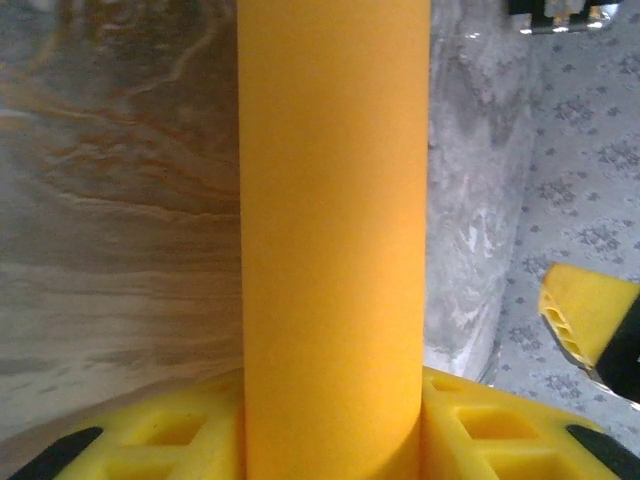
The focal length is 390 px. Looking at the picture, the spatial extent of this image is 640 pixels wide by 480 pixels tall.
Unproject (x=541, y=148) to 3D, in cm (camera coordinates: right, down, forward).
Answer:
(31.1, -13.2, 55.9)

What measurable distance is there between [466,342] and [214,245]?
1.220 ft

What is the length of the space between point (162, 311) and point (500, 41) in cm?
31.7

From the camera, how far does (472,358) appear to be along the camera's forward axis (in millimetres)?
462

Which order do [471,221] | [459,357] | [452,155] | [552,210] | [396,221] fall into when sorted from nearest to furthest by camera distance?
[396,221]
[452,155]
[471,221]
[459,357]
[552,210]

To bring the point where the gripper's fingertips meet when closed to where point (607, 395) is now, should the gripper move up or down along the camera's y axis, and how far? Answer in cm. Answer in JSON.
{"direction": "down", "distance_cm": 18.8}

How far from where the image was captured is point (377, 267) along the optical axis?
5.7cm

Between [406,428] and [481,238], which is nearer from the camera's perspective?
[406,428]

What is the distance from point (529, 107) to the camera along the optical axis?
1.448ft

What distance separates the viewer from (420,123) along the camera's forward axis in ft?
0.20

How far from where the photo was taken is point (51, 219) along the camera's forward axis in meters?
0.08

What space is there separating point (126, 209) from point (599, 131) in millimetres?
610

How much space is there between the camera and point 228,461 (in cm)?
6.5

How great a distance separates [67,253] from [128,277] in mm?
15

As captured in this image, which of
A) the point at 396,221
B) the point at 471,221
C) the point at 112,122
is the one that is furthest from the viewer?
the point at 471,221

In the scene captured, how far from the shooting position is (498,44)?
29.7 cm

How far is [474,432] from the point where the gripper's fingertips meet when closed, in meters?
0.03

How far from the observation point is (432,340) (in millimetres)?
309

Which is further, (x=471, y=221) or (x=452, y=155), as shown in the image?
(x=471, y=221)

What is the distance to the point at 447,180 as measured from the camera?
0.26m

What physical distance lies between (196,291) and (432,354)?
9.98 inches

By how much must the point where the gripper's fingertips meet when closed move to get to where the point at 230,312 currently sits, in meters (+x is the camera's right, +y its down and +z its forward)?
(-0.031, -0.012, 0.030)

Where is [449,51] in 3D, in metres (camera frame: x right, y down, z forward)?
(0.071, -0.108, 0.223)

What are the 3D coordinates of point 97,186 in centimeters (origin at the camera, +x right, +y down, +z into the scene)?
(-4.8, -1.2, 8.3)

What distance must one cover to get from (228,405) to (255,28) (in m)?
0.06

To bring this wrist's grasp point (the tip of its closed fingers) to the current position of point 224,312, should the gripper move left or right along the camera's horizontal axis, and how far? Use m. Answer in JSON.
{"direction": "left", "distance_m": 0.032}

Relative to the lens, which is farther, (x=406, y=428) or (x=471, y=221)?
(x=471, y=221)
